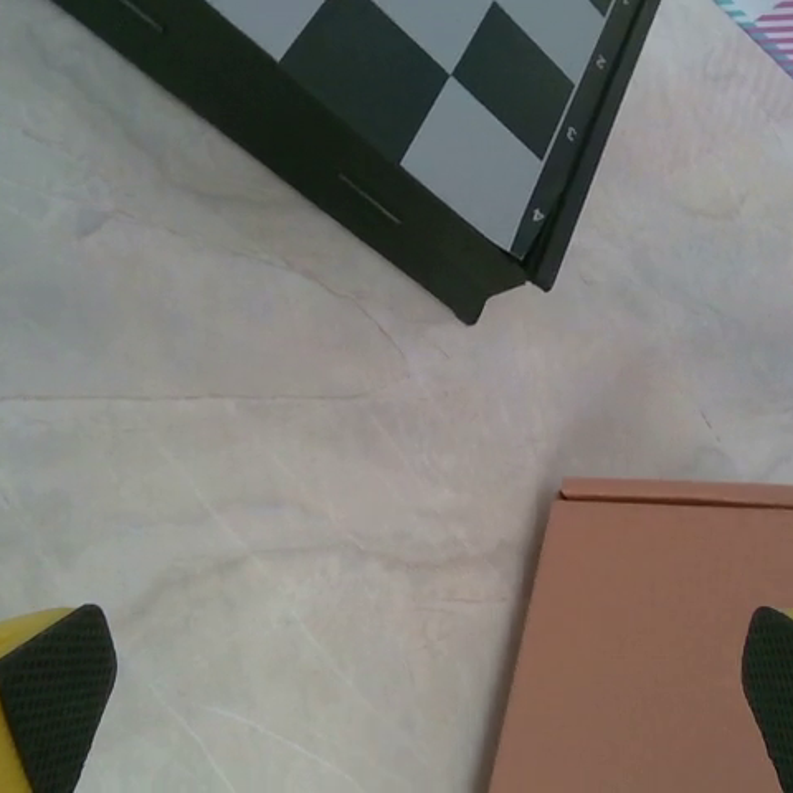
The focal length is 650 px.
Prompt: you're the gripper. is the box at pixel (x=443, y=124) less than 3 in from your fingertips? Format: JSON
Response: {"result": false}

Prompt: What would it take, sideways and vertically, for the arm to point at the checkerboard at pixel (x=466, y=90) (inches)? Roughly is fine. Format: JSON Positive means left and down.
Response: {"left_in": -1, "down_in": -3}

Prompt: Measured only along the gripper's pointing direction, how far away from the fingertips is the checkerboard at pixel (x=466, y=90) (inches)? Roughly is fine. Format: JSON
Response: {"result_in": 6}

